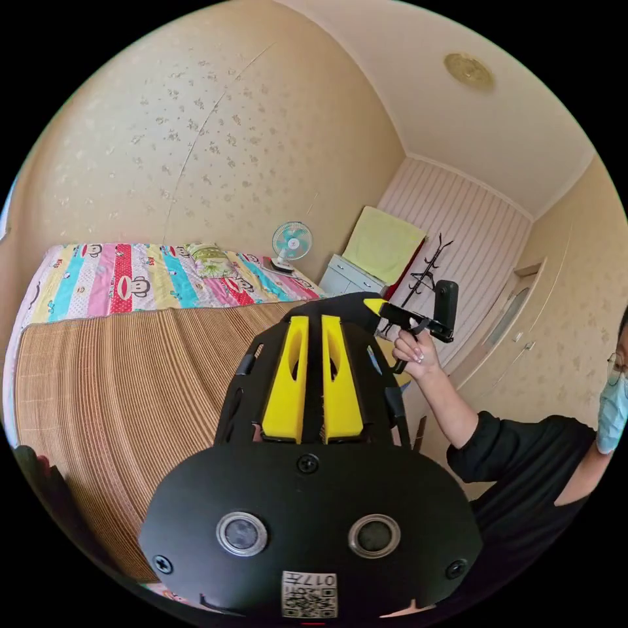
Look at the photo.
which is deeper the spot at pixel (335, 252) or the spot at pixel (210, 213)
Answer: The spot at pixel (335, 252)
What distance separates the spot at pixel (441, 207) from the camera?
Answer: About 2.2 metres
Tell me how far into the scene the spot at pixel (301, 185) sits, measured from the camera.
Answer: About 1.7 metres
